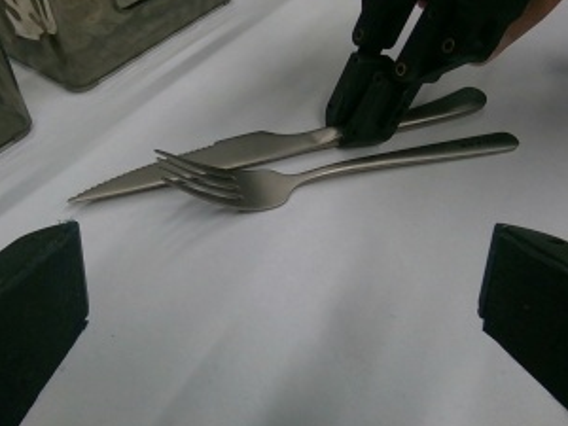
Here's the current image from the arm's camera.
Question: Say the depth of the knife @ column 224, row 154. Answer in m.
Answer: About 0.195 meters

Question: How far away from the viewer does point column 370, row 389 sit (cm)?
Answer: About 14.2 centimeters

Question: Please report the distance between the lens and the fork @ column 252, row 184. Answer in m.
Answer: About 0.186 meters

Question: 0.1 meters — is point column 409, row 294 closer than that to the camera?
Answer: Nope

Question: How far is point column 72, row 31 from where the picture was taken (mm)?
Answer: About 188 millimeters

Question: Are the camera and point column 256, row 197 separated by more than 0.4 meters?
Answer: Nope

